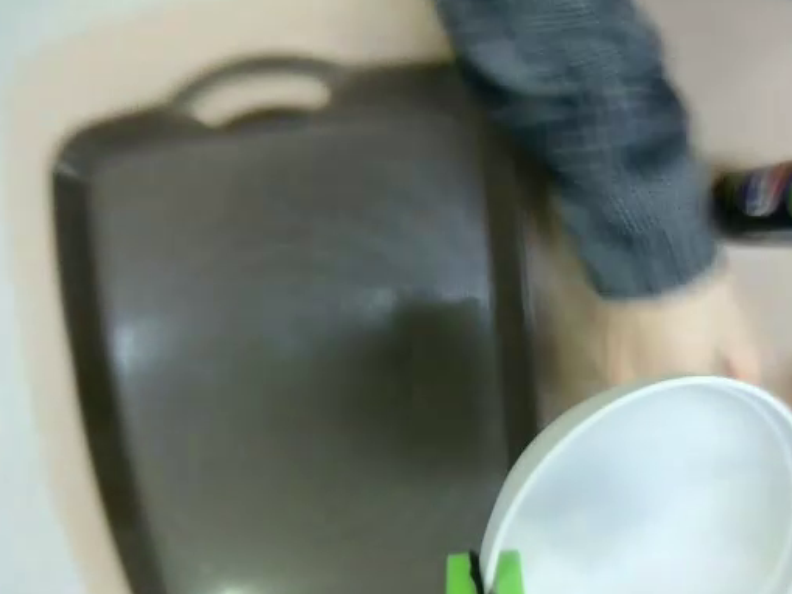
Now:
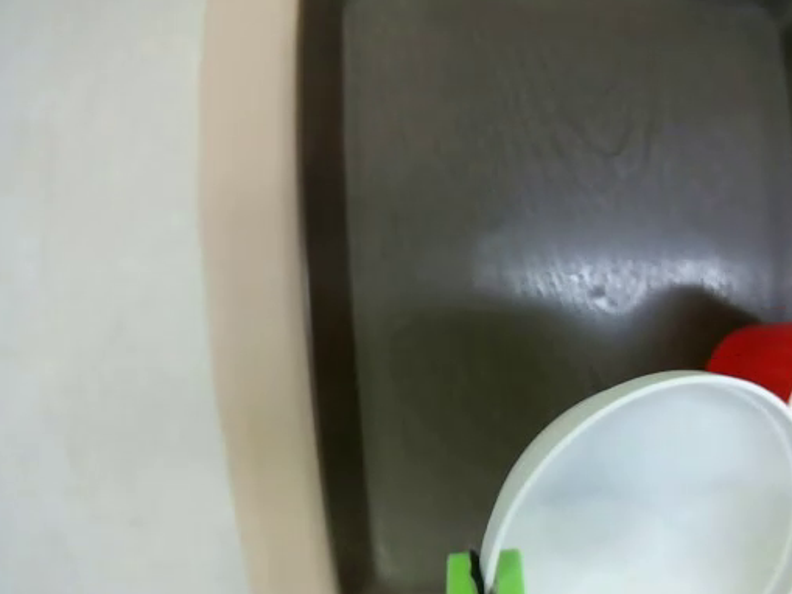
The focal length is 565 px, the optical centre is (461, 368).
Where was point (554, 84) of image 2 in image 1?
[247, 236]
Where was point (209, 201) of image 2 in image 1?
[23, 354]
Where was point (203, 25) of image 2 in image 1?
[3, 207]
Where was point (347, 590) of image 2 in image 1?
out of view
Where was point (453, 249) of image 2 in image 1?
[183, 386]
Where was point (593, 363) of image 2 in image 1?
[304, 469]
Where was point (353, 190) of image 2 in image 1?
[111, 343]
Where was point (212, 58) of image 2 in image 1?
[11, 237]
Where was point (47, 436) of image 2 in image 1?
out of view
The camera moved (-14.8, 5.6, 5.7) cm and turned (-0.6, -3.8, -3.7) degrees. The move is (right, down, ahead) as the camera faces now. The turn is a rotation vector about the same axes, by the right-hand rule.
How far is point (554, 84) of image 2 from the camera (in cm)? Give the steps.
Match in image 1: (247, 236)
Lens distortion: too large to triangulate
Estimated depth ≈ 26.1 cm
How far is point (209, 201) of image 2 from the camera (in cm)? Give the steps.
Match in image 1: (23, 354)
Lens distortion: too large to triangulate
Estimated depth ≈ 26.9 cm
